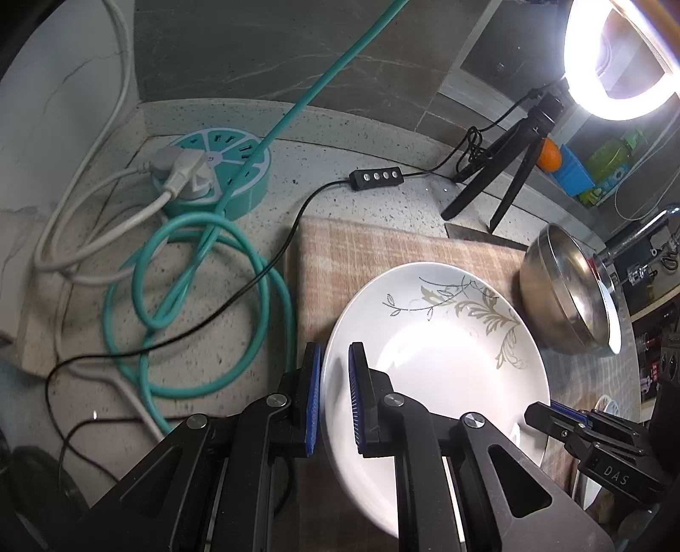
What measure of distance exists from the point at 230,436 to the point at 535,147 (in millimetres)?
343

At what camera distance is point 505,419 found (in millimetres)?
146

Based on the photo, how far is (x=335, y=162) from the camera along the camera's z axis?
0.284m

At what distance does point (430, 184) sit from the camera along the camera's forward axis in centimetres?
32.0

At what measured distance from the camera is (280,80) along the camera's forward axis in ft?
0.717

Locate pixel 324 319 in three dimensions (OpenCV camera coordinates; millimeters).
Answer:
(-7, 23, 159)

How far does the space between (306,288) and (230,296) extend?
0.064 meters

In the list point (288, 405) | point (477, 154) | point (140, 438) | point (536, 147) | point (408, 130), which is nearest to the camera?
point (288, 405)

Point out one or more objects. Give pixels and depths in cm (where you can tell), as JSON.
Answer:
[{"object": "black tripod", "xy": [488, 174], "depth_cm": 23.5}, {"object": "checked cloth", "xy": [382, 251], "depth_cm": 20.3}, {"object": "speckled counter", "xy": [340, 169], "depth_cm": 28.0}, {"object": "orange", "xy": [550, 154]}, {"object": "teal power hub", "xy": [221, 169], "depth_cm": 19.9}, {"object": "lit ring light", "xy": [620, 55]}]

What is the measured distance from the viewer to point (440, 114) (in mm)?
267

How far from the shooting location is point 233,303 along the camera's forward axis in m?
0.182

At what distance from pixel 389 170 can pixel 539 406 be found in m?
0.280

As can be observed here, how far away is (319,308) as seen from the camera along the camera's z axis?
0.527 ft

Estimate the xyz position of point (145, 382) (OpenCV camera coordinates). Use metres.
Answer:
(-0.125, 0.066, 0.130)

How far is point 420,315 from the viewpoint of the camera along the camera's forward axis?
17.0 cm

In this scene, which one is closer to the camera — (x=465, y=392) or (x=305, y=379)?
(x=305, y=379)

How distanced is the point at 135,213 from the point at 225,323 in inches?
5.68

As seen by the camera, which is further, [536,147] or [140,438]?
[536,147]
